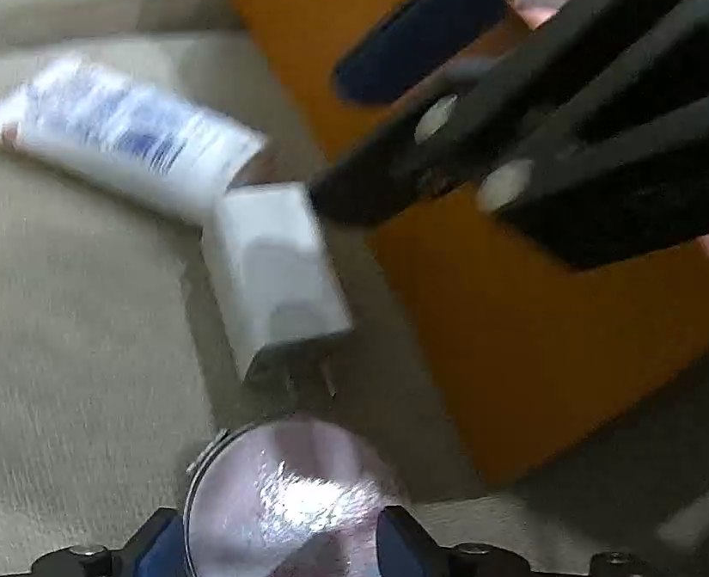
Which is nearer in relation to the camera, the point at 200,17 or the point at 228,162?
the point at 228,162

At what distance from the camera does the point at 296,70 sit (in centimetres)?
26.1

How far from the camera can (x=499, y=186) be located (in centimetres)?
9.0

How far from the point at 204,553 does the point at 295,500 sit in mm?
28

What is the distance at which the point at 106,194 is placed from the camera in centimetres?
22.1

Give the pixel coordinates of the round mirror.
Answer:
(289, 535)

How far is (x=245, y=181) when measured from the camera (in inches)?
8.45

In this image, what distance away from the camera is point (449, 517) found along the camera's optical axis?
0.615 feet

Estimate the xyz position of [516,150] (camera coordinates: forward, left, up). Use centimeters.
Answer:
(8.9, -2.4, 2.0)

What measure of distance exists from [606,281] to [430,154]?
0.195 feet

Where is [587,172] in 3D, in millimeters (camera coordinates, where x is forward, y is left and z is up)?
(76, -29, 15)

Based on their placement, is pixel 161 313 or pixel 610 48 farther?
pixel 161 313

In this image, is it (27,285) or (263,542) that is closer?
(263,542)

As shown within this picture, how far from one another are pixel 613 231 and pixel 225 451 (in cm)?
12.3

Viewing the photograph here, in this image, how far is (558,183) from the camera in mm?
79

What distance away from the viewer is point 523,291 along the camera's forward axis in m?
0.168

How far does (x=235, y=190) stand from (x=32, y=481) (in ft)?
0.374

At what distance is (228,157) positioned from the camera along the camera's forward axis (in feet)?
0.678
